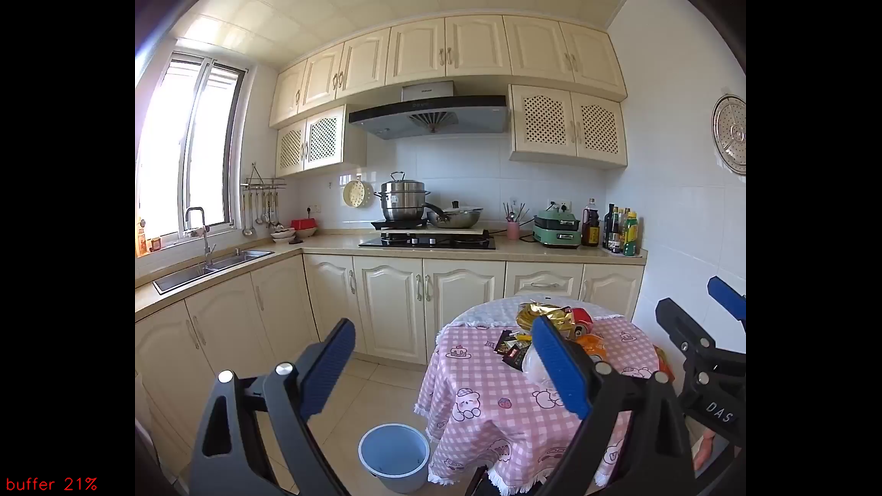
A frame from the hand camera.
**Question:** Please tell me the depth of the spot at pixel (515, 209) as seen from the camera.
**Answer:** roughly 61 inches

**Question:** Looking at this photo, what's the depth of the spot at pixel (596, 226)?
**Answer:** roughly 47 inches

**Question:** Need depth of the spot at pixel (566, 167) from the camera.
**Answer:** roughly 56 inches

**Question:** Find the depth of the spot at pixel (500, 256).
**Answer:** roughly 42 inches

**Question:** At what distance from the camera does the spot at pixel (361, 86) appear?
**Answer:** roughly 45 inches

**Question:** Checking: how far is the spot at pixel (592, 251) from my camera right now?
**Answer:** roughly 43 inches

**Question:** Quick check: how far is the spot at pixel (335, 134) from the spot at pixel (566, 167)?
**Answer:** roughly 65 inches

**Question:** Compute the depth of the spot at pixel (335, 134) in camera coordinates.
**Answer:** roughly 54 inches

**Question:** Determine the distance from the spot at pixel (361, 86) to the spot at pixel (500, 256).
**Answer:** roughly 53 inches

